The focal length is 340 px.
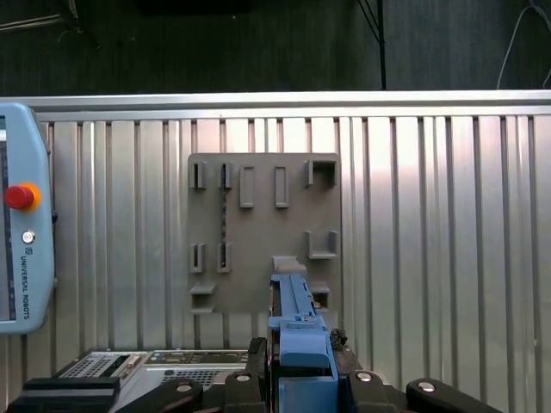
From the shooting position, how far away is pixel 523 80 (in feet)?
4.34

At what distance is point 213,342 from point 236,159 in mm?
250

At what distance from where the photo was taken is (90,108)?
18.51 inches

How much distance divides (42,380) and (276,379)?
1.078 ft

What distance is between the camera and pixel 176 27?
4.222 feet

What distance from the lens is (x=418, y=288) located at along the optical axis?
473 mm

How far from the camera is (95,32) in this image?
4.203 ft

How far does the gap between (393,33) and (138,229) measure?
127.6cm

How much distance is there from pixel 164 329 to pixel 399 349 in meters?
0.33

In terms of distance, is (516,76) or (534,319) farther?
(516,76)

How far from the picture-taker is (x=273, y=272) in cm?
46.3

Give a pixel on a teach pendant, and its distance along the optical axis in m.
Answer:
(22,231), 0.423 m

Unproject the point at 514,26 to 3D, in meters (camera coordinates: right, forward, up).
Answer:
(0.946, 1.330, 0.730)

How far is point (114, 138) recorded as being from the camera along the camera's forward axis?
46.7cm

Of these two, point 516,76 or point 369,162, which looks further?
point 516,76

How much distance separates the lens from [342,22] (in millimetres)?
1296

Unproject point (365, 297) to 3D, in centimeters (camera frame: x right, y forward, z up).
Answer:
(12.6, 47.1, -11.9)
